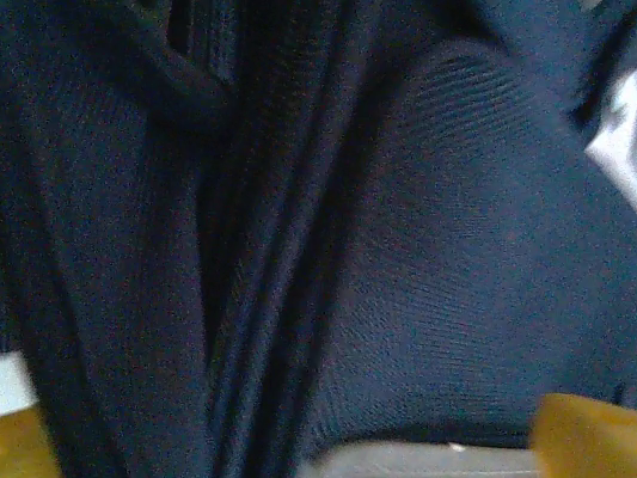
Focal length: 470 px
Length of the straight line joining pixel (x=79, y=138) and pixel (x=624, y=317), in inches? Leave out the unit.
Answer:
10.2
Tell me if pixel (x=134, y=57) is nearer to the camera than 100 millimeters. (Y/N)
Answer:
Y
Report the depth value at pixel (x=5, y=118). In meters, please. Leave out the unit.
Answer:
0.073
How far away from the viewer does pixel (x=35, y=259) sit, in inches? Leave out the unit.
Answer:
2.9
